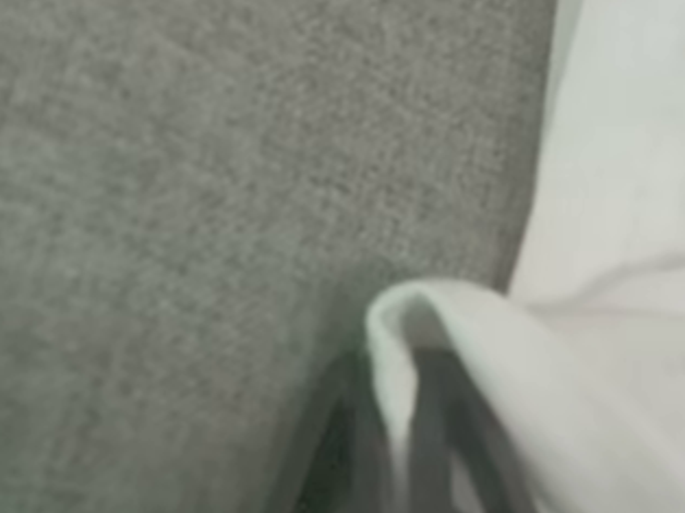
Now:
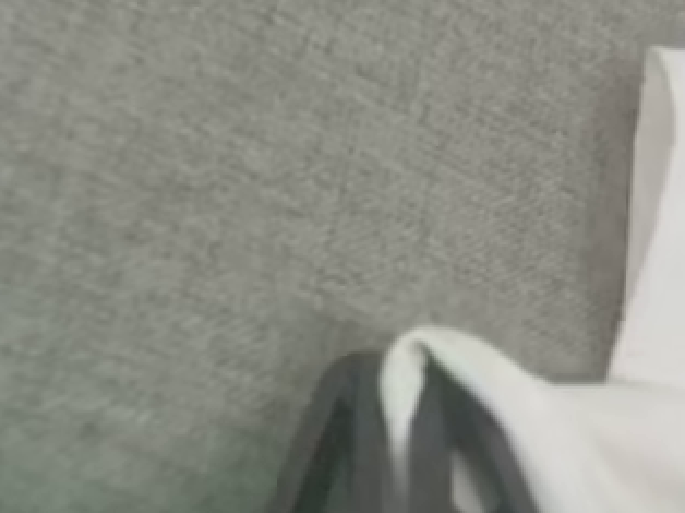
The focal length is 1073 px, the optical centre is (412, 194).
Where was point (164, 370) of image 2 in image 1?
out of view
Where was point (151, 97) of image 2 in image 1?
out of view
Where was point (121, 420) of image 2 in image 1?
out of view
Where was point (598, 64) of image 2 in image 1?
out of view
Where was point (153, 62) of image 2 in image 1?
out of view
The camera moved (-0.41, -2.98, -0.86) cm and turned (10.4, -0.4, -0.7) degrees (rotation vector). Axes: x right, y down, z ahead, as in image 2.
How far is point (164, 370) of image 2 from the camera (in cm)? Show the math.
Same point in image 1: out of view, so can't triangulate
Depth by eye ≈ 10.1 cm
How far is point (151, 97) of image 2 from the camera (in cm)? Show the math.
Same point in image 1: out of view, so can't triangulate
Depth by eye ≈ 11.1 cm
